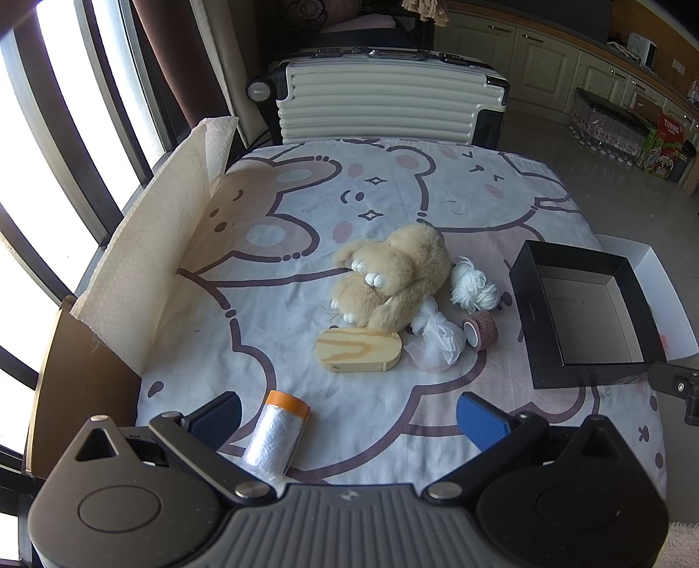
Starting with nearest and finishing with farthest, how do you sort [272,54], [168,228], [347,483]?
[347,483], [168,228], [272,54]

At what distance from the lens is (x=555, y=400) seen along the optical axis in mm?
325

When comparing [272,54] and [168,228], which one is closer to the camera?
[168,228]

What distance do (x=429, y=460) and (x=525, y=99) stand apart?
1.644m

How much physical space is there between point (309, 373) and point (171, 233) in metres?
0.292

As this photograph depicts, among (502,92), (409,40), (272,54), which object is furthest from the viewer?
(272,54)

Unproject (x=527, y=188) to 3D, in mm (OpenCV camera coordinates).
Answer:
(359, -260, 545)

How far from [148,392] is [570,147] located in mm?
1654

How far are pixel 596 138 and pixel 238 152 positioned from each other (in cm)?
151.1

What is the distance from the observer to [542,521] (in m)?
0.045

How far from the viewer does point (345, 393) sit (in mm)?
347

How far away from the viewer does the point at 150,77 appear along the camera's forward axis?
422mm

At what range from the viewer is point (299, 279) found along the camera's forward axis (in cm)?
43.1

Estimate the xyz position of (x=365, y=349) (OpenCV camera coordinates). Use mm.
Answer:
(18, 33, 348)

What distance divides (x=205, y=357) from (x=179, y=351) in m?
0.043

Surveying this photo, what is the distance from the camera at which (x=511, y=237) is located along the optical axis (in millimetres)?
465

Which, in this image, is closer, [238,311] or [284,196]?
[238,311]

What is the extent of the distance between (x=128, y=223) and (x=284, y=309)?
23.4 centimetres

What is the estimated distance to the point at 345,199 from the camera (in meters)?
0.521

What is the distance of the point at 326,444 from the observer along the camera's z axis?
0.318m

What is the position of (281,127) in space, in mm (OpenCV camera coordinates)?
(-157, -445, 654)

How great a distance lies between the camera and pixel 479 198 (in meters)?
0.519

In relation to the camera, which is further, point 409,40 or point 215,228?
point 409,40
